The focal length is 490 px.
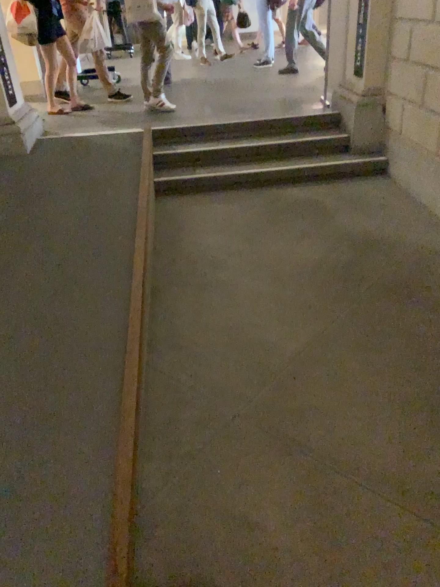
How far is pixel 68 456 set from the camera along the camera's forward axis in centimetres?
173

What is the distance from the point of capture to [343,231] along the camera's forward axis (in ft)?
11.2

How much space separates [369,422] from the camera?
1.91 m

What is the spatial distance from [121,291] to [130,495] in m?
1.17

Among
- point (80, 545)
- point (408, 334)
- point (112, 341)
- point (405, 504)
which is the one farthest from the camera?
point (408, 334)

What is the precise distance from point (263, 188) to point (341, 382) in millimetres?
2529

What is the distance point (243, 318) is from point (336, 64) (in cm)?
325

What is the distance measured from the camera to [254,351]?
234 cm

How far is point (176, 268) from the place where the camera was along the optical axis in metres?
3.12

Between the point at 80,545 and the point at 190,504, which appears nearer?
the point at 80,545

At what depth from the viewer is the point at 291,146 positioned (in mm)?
4664

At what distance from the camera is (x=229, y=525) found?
5.13 ft

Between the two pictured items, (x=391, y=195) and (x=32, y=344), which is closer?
(x=32, y=344)

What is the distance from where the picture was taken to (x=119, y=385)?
78.3 inches

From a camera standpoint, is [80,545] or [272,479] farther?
[272,479]

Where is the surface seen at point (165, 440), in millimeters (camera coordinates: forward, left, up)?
(1896, 211, -598)

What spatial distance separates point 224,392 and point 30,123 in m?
3.28

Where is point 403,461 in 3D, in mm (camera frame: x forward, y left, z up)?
(1740, -660, -622)

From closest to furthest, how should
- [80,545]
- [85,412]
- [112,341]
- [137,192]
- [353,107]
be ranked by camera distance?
[80,545], [85,412], [112,341], [137,192], [353,107]

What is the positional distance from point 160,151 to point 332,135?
162cm

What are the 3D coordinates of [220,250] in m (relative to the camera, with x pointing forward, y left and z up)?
(3.30, -0.01, 0.25)

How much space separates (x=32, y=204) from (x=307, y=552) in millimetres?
2898

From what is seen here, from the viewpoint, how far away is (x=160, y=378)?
2.22m
